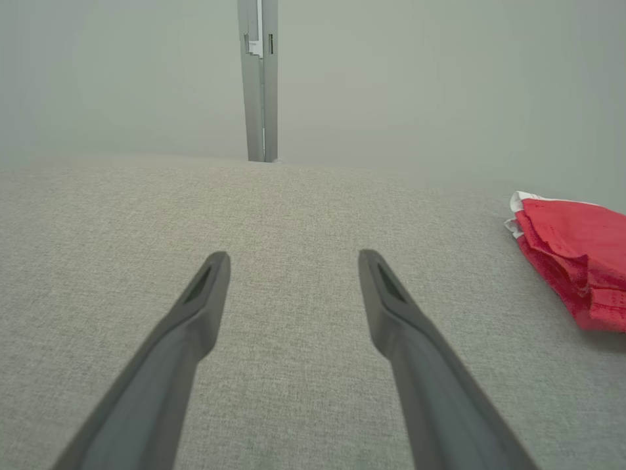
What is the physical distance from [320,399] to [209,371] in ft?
0.211

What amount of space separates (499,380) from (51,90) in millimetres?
915

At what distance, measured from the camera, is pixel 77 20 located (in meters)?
0.578

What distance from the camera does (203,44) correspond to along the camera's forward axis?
0.599 meters

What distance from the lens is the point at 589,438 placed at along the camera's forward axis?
174mm

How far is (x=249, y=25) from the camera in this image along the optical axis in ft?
1.928

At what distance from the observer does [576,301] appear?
0.244 m

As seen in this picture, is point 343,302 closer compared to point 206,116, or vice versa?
point 343,302

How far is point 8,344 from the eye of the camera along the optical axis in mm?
177

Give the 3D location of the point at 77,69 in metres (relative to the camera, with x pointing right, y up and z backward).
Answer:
(-0.497, 0.351, -0.623)

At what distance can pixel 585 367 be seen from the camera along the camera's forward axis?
0.686 ft

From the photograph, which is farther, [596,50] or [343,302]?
[596,50]

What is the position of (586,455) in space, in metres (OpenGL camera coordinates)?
(0.137, -0.111, -0.167)

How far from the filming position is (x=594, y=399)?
0.192 metres

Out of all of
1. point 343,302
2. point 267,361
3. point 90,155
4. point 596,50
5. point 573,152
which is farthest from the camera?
point 573,152

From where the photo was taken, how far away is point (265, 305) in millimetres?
219

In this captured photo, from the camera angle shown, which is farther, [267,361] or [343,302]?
[343,302]

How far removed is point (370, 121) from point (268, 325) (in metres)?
0.558

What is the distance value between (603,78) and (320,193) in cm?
61.3

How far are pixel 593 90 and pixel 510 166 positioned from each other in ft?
0.595

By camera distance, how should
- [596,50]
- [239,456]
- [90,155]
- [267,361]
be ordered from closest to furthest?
[239,456], [267,361], [90,155], [596,50]

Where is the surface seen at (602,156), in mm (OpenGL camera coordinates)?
(573, 155, -675)

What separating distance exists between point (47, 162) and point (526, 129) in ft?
2.677
